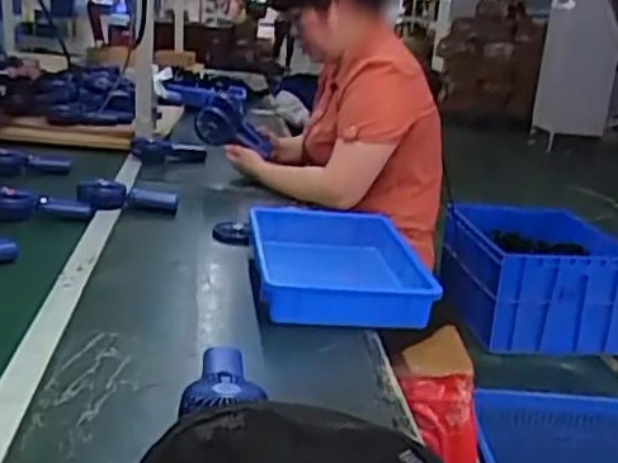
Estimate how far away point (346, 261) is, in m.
1.208
